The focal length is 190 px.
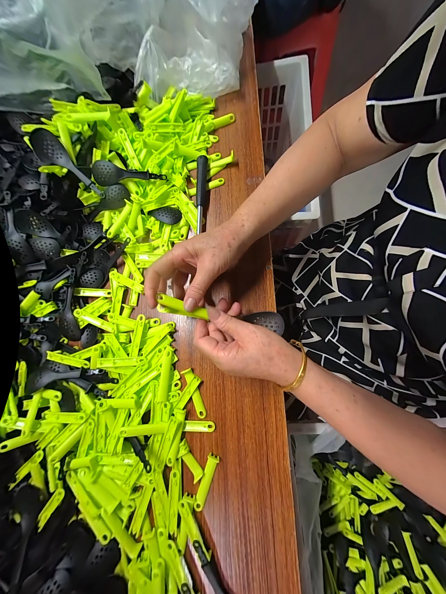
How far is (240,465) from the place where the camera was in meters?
0.27

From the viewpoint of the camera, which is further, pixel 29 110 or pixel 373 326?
pixel 29 110

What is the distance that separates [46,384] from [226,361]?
30.0cm

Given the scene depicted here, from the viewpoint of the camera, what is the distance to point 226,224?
9.79 inches

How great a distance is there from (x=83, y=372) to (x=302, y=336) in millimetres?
438

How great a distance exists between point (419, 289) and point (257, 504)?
0.34 meters

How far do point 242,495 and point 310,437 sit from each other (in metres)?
0.26

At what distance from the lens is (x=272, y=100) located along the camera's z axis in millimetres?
745

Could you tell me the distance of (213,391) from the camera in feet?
0.98

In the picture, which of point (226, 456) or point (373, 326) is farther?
point (373, 326)

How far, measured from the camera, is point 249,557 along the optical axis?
252mm

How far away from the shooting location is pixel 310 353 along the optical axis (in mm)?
407

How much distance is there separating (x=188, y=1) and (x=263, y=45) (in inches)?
23.68

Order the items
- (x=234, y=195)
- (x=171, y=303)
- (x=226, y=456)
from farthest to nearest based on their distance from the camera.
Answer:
(x=234, y=195) > (x=226, y=456) > (x=171, y=303)

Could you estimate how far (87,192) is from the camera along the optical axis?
369 millimetres

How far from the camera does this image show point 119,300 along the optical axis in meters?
0.34

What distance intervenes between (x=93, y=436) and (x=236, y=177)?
0.51 meters

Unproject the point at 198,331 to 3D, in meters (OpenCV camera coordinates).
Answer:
(-0.033, 0.045, 0.249)

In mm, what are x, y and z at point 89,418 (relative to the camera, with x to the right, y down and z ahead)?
(-206, 188, 292)

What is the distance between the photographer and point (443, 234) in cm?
17.7

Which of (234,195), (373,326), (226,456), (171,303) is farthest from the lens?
(234,195)

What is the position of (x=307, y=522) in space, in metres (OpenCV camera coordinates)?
(0.194, 0.518, 0.432)

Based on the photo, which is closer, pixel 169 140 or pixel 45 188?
pixel 45 188
